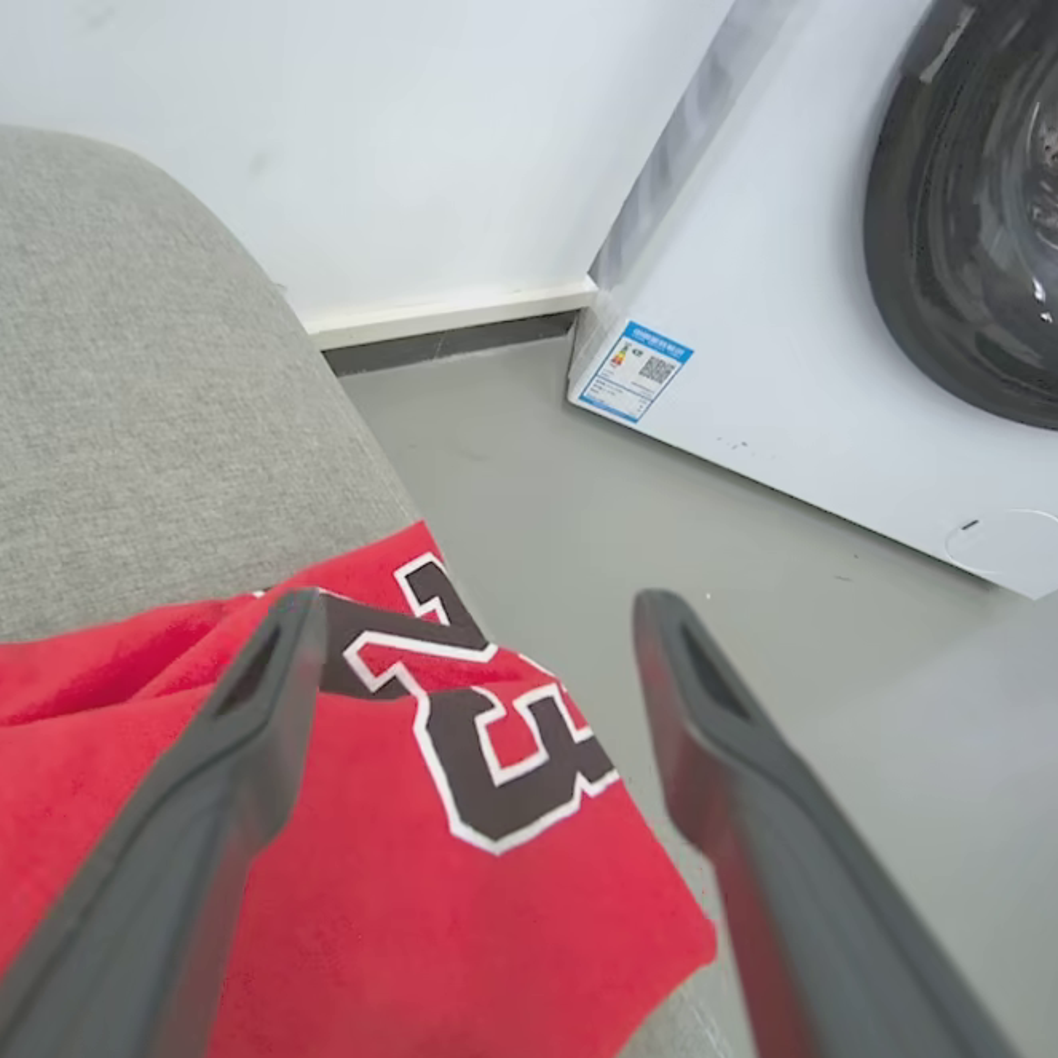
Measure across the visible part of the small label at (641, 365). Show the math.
True size: about 9.9 cm
Edge pixels: (606, 414), (663, 335)
Apparent size = sqrt((663 - 606)^2 + (414 - 335)^2) = 97 px
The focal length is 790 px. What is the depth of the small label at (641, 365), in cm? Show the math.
Distance = focal length * true size / apparent size = 790 * 9.9 / 97 = 80.6 cm
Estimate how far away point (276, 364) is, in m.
0.26
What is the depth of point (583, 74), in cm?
59.7
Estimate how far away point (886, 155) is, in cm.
55.1
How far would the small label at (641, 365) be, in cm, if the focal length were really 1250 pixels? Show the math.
Distance = focal length * true size / apparent size = 1250 * 9.9 / 97 = 127.6 cm
